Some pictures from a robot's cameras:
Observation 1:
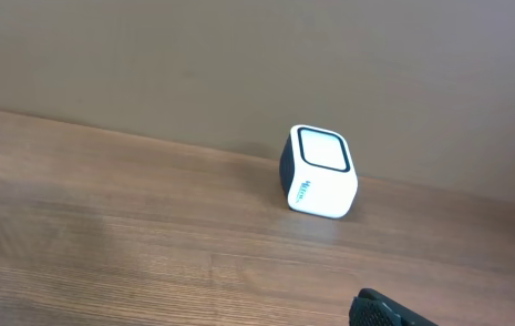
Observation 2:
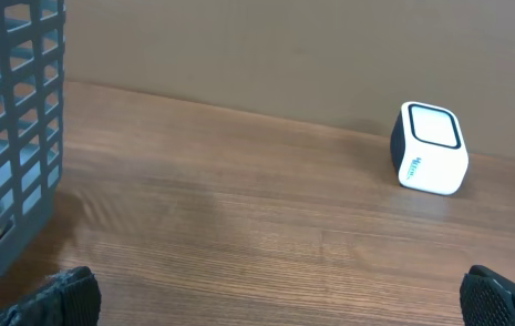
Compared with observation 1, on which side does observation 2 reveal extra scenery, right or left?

left

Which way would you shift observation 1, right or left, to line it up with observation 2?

right

